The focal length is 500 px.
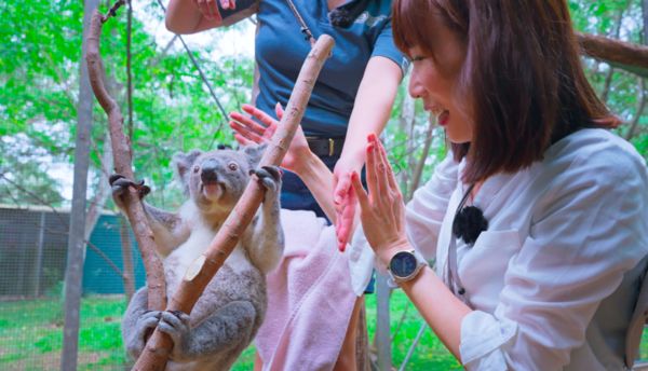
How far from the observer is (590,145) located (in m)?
0.83

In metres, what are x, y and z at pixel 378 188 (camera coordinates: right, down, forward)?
(0.10, 0.01, 0.94)

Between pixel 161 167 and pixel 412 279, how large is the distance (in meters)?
2.56

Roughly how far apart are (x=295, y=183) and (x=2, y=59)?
1.96m

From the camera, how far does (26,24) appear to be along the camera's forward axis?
257 centimetres

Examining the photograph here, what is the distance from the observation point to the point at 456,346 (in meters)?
0.85

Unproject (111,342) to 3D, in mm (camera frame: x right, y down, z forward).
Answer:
(-1056, 782, 2502)

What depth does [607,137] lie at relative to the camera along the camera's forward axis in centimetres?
84

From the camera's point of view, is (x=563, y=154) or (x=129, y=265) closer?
(x=563, y=154)

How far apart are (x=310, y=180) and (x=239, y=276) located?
31cm

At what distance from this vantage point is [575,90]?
2.94 feet

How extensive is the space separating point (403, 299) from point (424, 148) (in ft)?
4.93

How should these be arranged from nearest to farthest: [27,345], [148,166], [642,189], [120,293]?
[642,189] < [27,345] < [120,293] < [148,166]

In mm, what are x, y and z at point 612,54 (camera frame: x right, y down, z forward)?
(1185, -538, 2062)

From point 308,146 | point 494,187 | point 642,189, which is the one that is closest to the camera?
point 642,189

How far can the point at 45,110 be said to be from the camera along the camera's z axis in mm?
2729

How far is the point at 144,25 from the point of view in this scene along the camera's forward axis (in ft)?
11.0

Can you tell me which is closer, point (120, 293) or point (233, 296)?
point (233, 296)

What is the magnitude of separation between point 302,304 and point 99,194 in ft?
6.61

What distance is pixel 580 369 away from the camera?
2.73 feet

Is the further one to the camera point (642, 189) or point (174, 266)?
point (174, 266)

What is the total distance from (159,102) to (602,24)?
11.4 feet

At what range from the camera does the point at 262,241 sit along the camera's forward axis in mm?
1046
